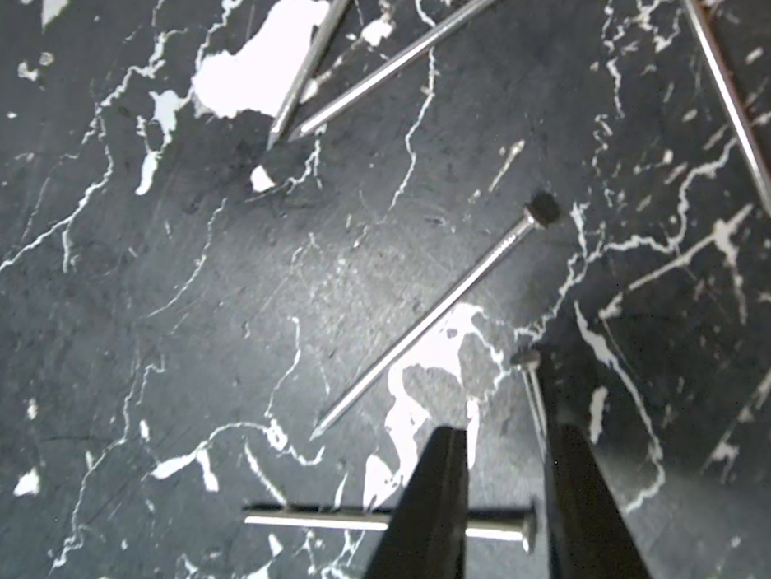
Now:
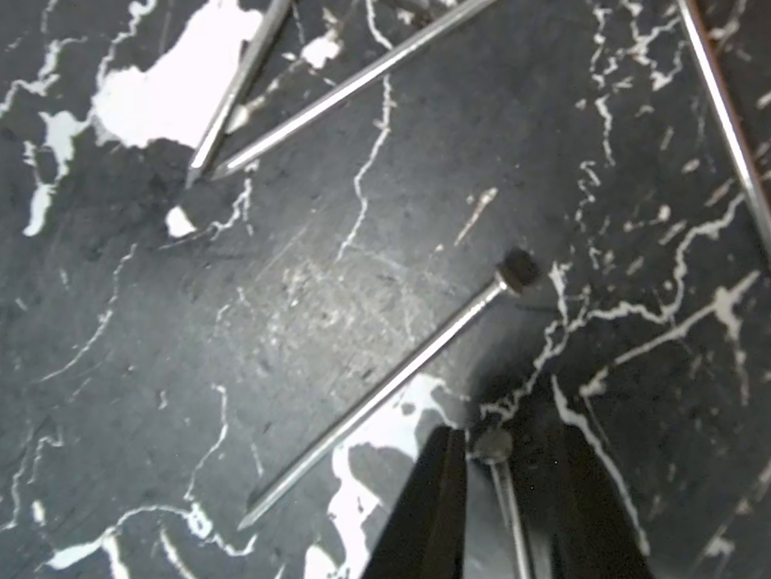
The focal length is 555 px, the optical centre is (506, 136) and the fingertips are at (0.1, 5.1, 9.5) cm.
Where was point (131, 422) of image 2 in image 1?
[221, 350]
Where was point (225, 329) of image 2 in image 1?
[299, 268]
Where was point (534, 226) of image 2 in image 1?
[556, 171]
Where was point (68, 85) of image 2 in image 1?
[172, 68]
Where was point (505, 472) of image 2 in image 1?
[535, 387]
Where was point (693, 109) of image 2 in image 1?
[690, 67]
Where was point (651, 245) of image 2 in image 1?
[657, 185]
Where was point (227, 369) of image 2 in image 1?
[300, 303]
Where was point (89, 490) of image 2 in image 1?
[186, 410]
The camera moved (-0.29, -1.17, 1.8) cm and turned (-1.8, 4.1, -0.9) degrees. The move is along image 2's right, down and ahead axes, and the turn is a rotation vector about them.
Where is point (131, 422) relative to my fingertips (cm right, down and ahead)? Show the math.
Same point in image 1: (221, 350)
Lens distortion: small
Without the rotation = (221, 350) rotated by (1.8, -4.1, 0.9) degrees = (169, 334)
Shift in y = 334 − 422 = -88 px
Pixels from centre = 334 − 136 = 198 px
Depth = (focal length × move down − pixels from centre × move ahead) / shift = (555 × (-1.17) − 198 × 1.8) / (-88) = (-649.35 − 356.4) / (-88) = -1005.75 / (-88) = 11.4 cm
Right of the camera ≈ -7.7 cm
Down from the camera ≈ 5.5 cm
From the fingertips = (right, down, depth) − fingertips = (-7.7, 5.5, 11.4) − (0.1, 5.1, 9.5) = (-7.8, 0.4, 1.9) cm
Between the fingers? no
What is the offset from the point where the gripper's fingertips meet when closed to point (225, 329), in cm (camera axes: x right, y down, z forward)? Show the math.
Same point in image 1: (299, 268)
Lens distortion: small
Without the rotation = (299, 268) rotated by (1.8, -4.1, 0.9) degrees = (252, 250)
Shift in y = 250 − 329 = -79 px
Pixels from centre = 250 − 136 = 114 px
Depth = (focal length × move down − pixels from centre × move ahead) / shift = (555 × (-1.17) − 114 × 1.8) / (-79) = (-649.35 − 205.2) / (-79) = -854.55 / (-79) = 10.8 cm
Right of the camera ≈ -5.4 cm
Down from the camera ≈ 3.5 cm
From the fingertips = (right, down, depth) − fingertips = (-5.4, 3.5, 10.8) − (0.1, 5.1, 9.5) = (-5.5, -1.6, 1.3) cm
Between the fingers? no
